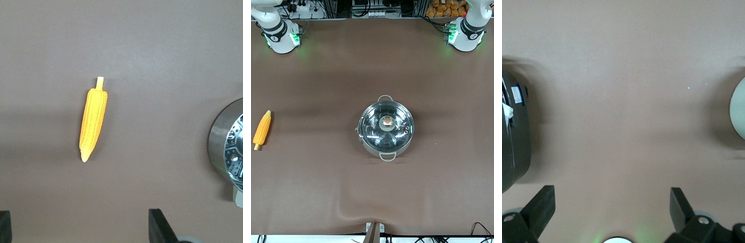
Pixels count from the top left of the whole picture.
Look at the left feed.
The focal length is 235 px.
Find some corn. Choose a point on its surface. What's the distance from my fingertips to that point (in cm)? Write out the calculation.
Where the fingertips would meet: at (80, 212), depth: about 16.4 cm
Corn: at (92, 126), depth: about 54.6 cm
Forward = object depth - fingertip depth = 54.6 - 16.4 = 38.2 cm
Right of the fingertips: about 0.2 cm
Down from the fingertips: about -6.1 cm
Total distance = sqrt(forward^2 + right^2 + down^2) = sqrt(38.2^2 + 0.2^2 + (-6.1)^2) = 38.7 cm
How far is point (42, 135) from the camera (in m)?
0.591
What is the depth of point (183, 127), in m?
0.587
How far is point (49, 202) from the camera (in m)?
0.625
